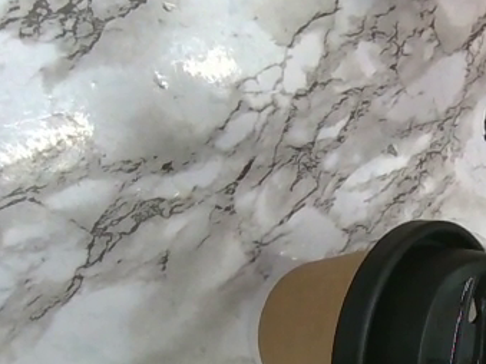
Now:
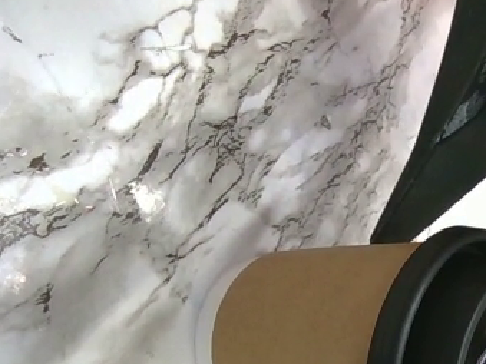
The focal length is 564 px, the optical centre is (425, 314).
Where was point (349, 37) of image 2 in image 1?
[414, 84]
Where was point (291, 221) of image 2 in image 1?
[359, 227]
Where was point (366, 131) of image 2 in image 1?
[431, 159]
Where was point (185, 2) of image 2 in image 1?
[278, 60]
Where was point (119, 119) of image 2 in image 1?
[224, 140]
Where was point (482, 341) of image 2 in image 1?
moved
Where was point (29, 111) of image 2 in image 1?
[164, 132]
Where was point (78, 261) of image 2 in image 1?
[188, 237]
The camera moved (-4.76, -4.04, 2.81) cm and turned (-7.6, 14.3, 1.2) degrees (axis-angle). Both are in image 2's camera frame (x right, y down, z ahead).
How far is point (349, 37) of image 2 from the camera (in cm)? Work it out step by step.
In image 1: (414, 84)
Lens distortion: small
Corrected for the turn = (414, 84) rotated by (7.6, -14.3, -1.2) degrees = (257, -19)
Disparity in x = 257 − 349 = -92 px
Pixels from centre = 257 − 425 = -168 px
Depth = (focal length × move right − pixels from centre × move ahead) / disparity = (564 × (-4.76) − (-168) × 2.81) / (-92) = (-2684.64 − (-472.08)) / (-92) = -2212.56 / (-92) = 24.0 cm
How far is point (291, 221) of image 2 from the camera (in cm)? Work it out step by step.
In image 1: (359, 227)
Lens distortion: small
Corrected for the turn = (359, 227) rotated by (7.6, -14.3, -1.2) degrees = (201, 143)
Disparity in x = 201 − 291 = -90 px
Pixels from centre = 201 − 425 = -224 px
Depth = (focal length × move right − pixels from centre × move ahead) / disparity = (564 × (-4.76) − (-224) × 2.81) / (-90) = (-2684.64 − (-629.44)) / (-90) = -2055.2 / (-90) = 22.8 cm
